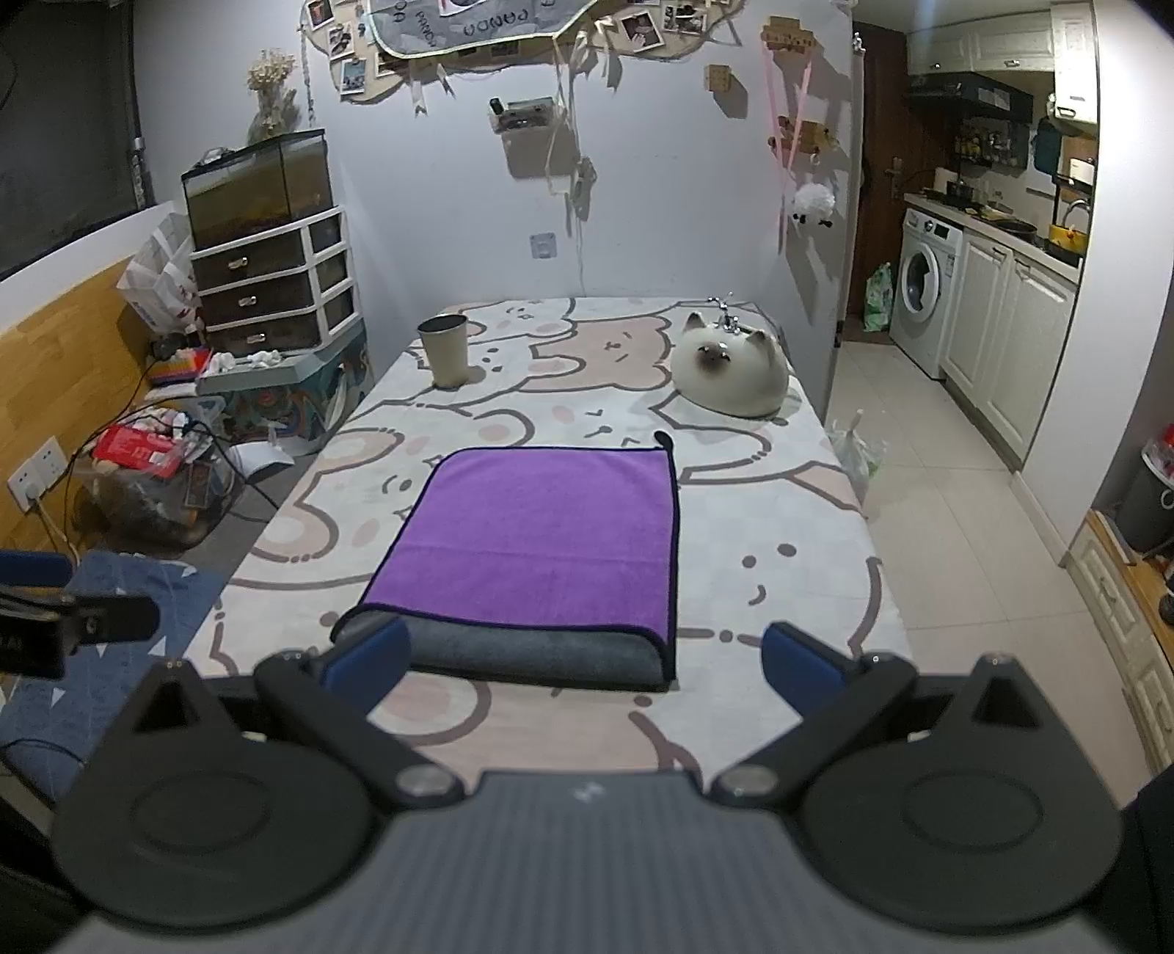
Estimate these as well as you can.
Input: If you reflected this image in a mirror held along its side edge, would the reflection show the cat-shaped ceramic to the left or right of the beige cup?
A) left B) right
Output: A) left
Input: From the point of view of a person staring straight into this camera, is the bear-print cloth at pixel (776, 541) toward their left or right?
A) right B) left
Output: B) left
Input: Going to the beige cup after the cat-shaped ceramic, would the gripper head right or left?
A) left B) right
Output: A) left
